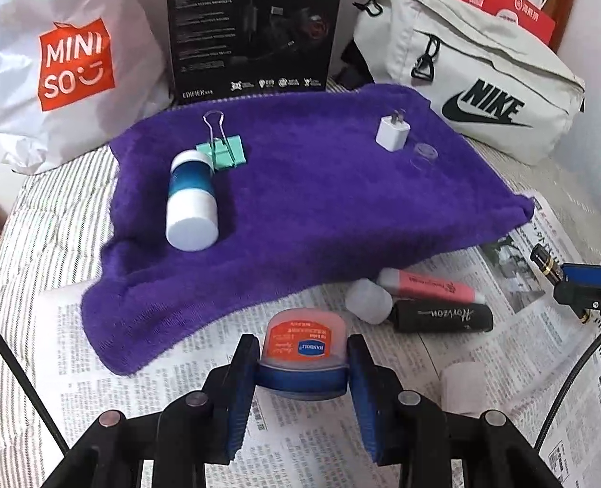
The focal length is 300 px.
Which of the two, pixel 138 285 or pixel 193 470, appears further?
pixel 138 285

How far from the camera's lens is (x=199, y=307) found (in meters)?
0.161

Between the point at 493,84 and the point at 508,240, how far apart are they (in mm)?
220

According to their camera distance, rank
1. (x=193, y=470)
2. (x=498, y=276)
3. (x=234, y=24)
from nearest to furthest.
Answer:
(x=193, y=470) → (x=498, y=276) → (x=234, y=24)

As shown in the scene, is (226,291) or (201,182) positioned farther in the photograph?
(201,182)

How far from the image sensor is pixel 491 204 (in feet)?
0.816

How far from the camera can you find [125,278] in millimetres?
145

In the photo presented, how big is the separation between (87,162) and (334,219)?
0.945 ft

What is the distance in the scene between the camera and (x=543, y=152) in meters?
0.336

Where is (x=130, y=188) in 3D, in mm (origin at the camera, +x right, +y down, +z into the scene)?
(-127, -44, 193)

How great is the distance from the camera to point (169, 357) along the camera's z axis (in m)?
0.159

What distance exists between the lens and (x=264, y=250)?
20.5 cm

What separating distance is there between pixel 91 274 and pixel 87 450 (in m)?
0.181

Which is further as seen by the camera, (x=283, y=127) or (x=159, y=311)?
(x=283, y=127)

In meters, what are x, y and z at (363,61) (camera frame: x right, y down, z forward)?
(0.101, -0.297, 0.405)

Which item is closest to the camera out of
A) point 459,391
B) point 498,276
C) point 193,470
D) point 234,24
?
point 193,470

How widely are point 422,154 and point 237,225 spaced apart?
0.651 feet

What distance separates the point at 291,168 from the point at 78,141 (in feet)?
0.824

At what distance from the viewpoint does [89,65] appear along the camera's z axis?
0.187 m

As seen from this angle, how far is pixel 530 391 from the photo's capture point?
0.493ft

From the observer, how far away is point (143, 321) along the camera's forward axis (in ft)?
0.472

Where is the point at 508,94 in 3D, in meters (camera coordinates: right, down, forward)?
(0.279, -0.211, 0.289)

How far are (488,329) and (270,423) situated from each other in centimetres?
16.2
